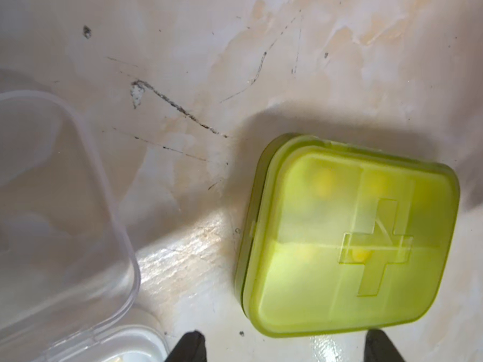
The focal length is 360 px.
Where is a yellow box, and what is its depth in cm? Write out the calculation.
Position in the image: (349, 226)
Edges: (326, 332), (365, 150)
Span in pixels = √((365 − 326)² + (332 − 150)²) = 186 px
True span ≈ 6.8 cm
Distance from the camera = focal length × true span ÷ span in pixels = 360 × 6.8 ÷ 186 = 13.2 cm
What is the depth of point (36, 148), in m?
0.10
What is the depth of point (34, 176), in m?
0.10
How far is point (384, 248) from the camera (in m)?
0.15
